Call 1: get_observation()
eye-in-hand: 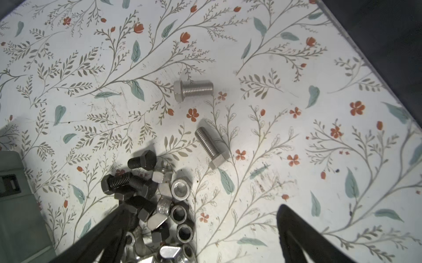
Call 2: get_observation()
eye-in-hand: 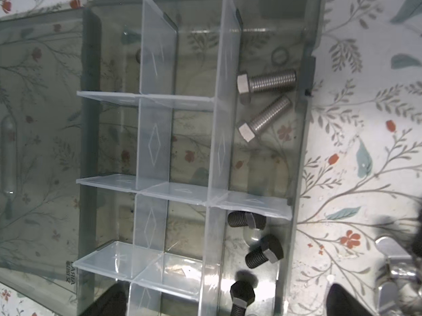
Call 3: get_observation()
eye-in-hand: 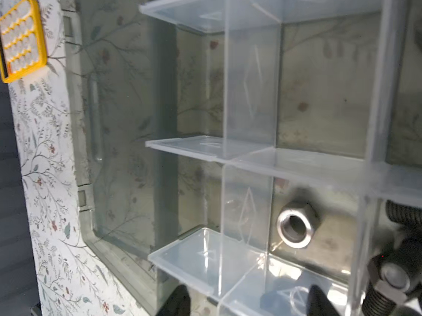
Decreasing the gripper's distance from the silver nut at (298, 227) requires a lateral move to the right.
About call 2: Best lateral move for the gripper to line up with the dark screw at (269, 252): right.
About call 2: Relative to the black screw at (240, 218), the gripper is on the left.
